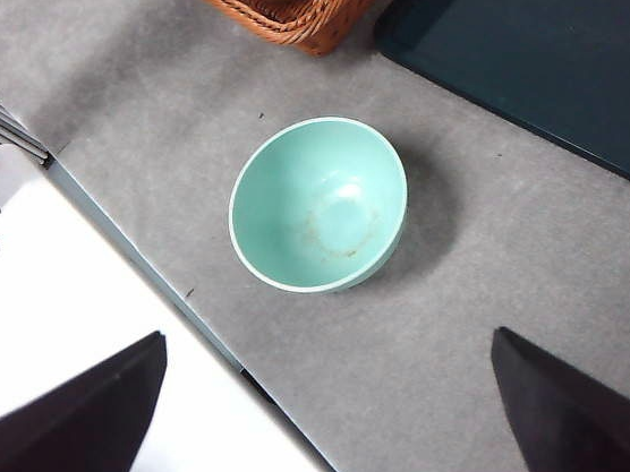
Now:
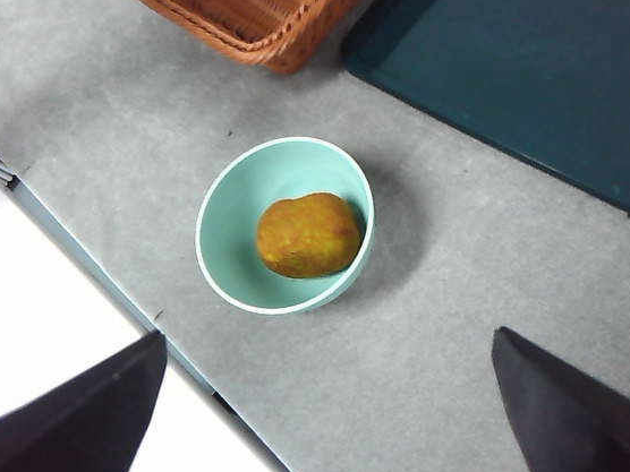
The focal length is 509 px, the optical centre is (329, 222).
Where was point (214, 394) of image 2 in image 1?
[243, 371]
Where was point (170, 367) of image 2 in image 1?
[200, 344]
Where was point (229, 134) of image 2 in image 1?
[261, 116]
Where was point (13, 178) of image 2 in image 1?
[47, 156]
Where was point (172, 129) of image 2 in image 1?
[204, 111]
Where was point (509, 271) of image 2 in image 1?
[543, 256]
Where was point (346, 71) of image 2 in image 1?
[379, 53]
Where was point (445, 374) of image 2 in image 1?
[475, 358]
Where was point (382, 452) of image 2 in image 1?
[409, 433]
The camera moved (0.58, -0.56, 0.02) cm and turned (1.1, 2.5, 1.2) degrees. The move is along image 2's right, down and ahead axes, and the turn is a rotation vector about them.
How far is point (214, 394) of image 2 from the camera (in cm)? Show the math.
Match in image 1: (243, 371)
Lens distortion: small
Without the rotation = (243, 371) rotated by (-1.1, -2.5, -1.2) degrees = (223, 385)
Shift in x = 223 − 214 = 9 px, too small to triangulate
Estimated depth ≈ 36.1 cm
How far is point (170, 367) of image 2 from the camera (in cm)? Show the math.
Match in image 1: (200, 344)
Lens distortion: small
Without the rotation = (200, 344) rotated by (-1.1, -2.5, -1.2) degrees = (178, 359)
Shift in x = 178 − 170 = 8 px, too small to triangulate
Estimated depth ≈ 37.0 cm
